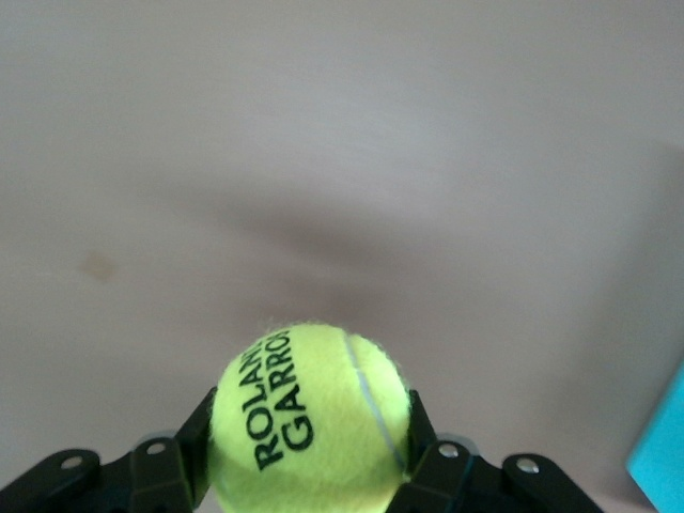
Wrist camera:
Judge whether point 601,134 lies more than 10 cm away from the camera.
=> yep
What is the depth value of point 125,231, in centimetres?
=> about 36.6 cm
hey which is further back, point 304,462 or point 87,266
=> point 87,266
